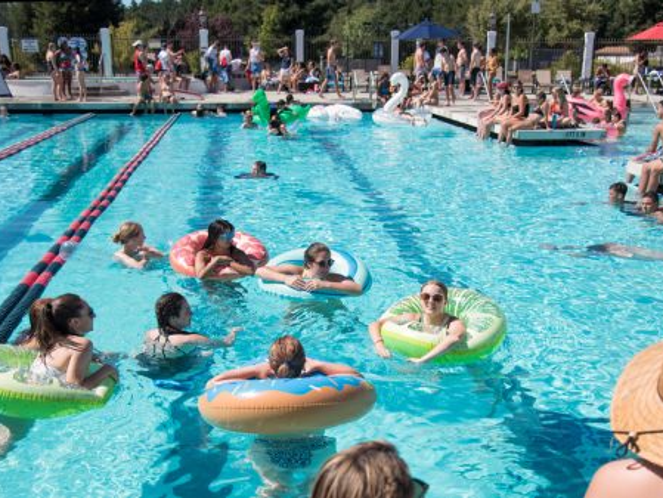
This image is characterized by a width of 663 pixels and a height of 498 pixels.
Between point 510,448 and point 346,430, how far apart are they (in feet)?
3.02

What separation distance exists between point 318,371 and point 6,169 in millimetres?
9933

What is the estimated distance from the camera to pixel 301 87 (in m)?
23.5

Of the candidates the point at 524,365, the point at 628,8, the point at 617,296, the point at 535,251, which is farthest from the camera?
the point at 628,8

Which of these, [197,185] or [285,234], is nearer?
[285,234]

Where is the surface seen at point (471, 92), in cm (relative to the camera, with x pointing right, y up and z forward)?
(446, 498, 2288)

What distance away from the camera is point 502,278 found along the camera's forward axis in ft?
21.6

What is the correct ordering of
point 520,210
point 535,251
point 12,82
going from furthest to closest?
point 12,82 → point 520,210 → point 535,251

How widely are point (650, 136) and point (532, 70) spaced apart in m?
12.0

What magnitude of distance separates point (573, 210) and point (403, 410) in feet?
18.2

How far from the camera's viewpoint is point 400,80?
18232mm

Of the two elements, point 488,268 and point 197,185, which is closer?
point 488,268

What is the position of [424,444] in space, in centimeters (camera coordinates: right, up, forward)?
(51, -108, 398)

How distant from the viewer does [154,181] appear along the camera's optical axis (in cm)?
1108

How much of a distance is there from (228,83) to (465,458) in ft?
71.2

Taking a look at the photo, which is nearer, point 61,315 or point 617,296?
point 61,315

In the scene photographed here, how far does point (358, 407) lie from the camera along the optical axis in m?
3.45

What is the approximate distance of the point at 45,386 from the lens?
12.6 ft

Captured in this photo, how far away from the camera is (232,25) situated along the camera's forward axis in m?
52.2

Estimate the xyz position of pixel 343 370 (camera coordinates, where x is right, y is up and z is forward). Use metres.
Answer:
(0.06, -0.63, 3.79)

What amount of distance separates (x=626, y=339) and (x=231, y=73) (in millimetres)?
20971

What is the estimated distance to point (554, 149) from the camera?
13.8m

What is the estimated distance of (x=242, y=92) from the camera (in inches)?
939
